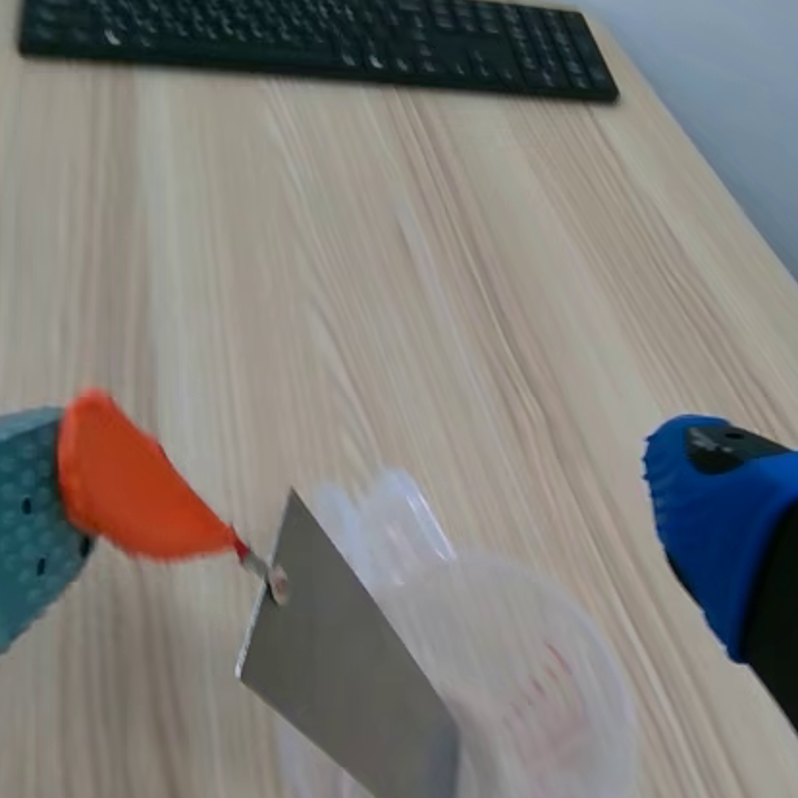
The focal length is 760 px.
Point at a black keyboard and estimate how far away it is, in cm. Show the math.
Pixel: (311, 24)
Opposite edges: (22, 3), (598, 50)
Apparent span = √((598 − 22)² + (50 − 3)²) = 578 px
True span ≈ 40.7 cm
Depth = focal length × true span / apparent span = 760 × 40.7 / 578 = 53.5 cm
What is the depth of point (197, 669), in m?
0.268
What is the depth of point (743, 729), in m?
0.298
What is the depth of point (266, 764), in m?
0.254
